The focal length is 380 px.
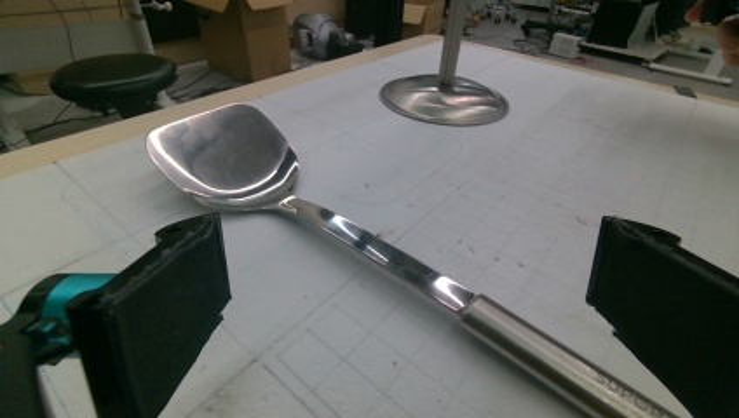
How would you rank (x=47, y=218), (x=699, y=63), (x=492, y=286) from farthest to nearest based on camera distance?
1. (x=699, y=63)
2. (x=47, y=218)
3. (x=492, y=286)

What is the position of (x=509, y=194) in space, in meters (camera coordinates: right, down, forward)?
(0.108, -0.012, 0.293)

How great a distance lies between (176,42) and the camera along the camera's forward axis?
2321 mm

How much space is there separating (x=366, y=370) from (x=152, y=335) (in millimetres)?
126

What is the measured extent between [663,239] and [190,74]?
2.657 m

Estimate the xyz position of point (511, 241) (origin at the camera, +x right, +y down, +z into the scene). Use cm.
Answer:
(9.3, 2.1, 24.8)

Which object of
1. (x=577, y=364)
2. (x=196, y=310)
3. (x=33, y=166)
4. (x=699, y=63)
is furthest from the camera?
(x=699, y=63)

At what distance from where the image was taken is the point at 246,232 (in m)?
0.244

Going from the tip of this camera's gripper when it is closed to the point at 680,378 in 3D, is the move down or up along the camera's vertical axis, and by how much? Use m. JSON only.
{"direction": "down", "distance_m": 0.024}

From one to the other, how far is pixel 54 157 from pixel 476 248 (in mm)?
347

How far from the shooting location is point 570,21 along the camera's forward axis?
354.8 centimetres

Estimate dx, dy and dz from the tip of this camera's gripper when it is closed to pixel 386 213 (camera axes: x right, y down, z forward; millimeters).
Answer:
(2, -4, 153)

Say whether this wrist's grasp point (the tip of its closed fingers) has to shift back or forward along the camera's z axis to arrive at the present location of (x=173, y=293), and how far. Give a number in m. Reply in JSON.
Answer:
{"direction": "back", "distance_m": 0.043}

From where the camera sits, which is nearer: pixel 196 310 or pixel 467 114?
pixel 196 310

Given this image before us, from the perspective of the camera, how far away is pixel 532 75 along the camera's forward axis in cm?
54.1

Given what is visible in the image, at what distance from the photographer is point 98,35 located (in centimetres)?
159.5

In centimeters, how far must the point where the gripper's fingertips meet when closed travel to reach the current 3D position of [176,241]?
6.1

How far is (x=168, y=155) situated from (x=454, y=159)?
0.225 meters

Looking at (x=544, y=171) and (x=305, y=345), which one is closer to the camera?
(x=305, y=345)

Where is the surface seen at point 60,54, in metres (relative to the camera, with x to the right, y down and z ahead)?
(-1.308, -0.652, 1.585)

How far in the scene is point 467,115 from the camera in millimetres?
400

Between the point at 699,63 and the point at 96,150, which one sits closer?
the point at 96,150

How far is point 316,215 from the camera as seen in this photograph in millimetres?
244

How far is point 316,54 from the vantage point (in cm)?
250.2

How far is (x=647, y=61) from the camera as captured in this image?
10.101ft

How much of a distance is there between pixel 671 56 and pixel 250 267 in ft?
14.287

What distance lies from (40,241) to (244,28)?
208.6 centimetres
